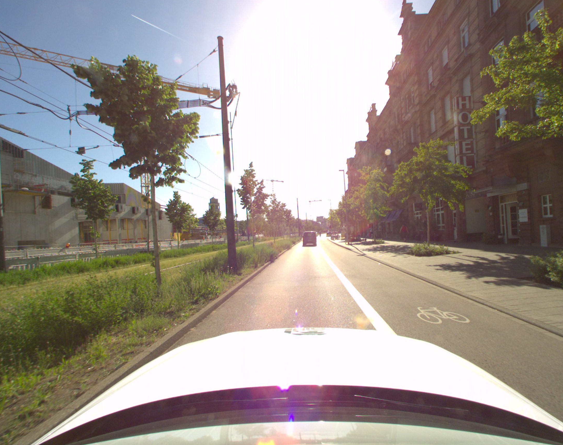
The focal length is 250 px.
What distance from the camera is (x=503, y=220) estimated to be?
1411 cm

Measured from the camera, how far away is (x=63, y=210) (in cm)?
3249

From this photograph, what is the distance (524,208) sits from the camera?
1213 centimetres

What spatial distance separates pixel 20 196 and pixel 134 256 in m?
19.7

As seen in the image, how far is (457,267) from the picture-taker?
8.40 m

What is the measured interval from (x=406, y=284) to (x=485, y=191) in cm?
1215

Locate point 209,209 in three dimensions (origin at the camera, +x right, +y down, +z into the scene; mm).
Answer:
(-9924, -1696, 36452)

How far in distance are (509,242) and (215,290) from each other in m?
16.8

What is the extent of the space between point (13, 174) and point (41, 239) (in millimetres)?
6877

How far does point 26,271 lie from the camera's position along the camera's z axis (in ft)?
38.2

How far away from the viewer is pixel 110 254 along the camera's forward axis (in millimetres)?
18797

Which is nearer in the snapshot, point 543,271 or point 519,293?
point 519,293

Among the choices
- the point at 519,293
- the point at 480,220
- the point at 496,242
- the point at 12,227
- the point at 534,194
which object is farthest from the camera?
the point at 12,227

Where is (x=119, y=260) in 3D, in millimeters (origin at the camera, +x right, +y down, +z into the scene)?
(-9857, 2319, 16228)

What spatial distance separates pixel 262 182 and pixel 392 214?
22.1m

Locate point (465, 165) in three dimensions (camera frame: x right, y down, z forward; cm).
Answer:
(952, -292, 1238)

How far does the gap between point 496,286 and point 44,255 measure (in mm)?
19706

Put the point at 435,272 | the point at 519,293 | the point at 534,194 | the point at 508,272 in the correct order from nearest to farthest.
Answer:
the point at 519,293, the point at 508,272, the point at 435,272, the point at 534,194

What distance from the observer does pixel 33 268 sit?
1379cm

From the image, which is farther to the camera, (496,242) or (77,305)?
(496,242)

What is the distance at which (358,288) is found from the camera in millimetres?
6606

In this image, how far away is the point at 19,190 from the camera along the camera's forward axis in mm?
26646

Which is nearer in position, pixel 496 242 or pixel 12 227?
pixel 496 242
